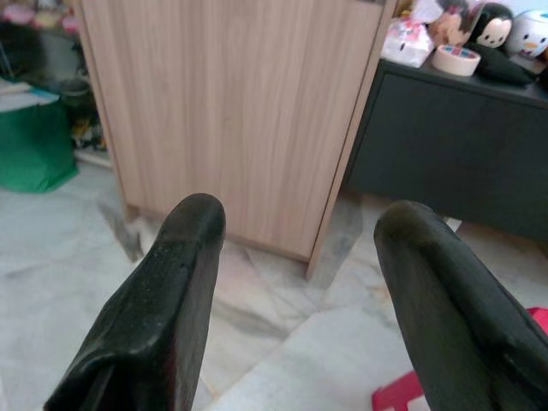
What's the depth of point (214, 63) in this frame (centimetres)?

63.8

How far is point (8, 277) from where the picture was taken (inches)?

33.3

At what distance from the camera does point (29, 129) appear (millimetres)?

977

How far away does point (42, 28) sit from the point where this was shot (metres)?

0.969

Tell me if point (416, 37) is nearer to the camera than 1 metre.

Yes.

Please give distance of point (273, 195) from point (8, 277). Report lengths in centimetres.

68.6

